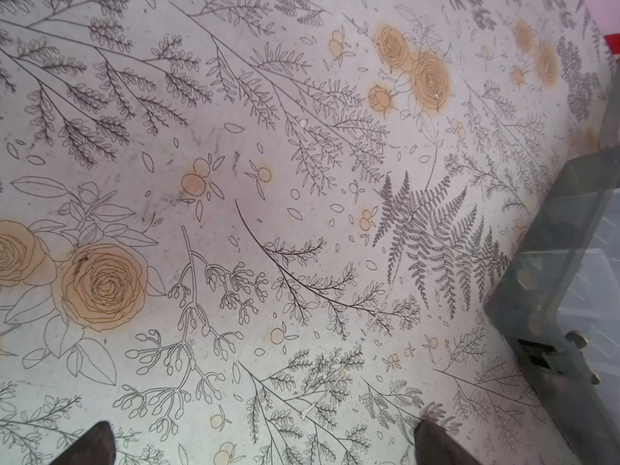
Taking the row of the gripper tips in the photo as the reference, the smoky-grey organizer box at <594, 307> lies above it.
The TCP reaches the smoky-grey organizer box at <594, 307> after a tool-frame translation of 273 mm right, 58 mm down and 149 mm forward.
